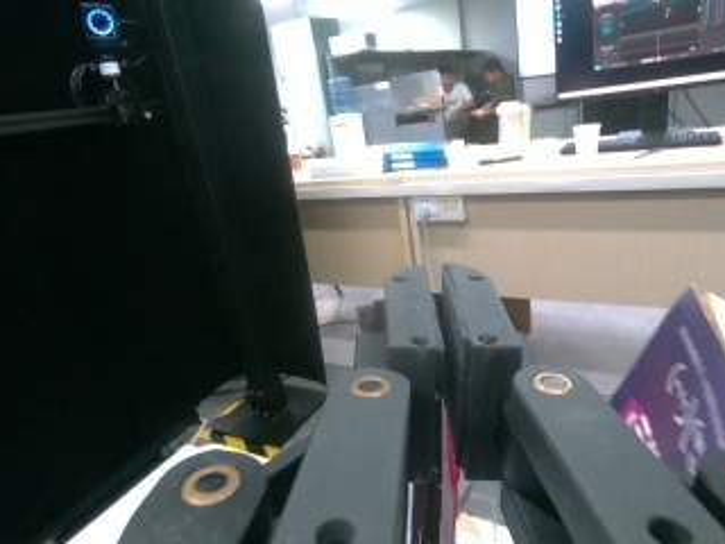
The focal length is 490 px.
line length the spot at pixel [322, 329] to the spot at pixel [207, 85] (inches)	48.7
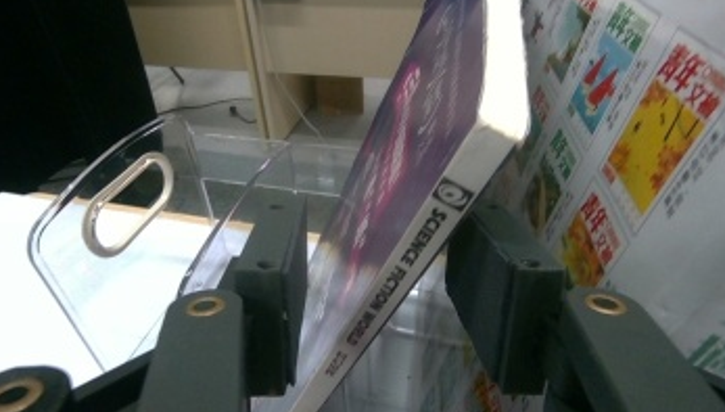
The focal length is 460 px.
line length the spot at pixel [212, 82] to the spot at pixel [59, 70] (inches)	43.1
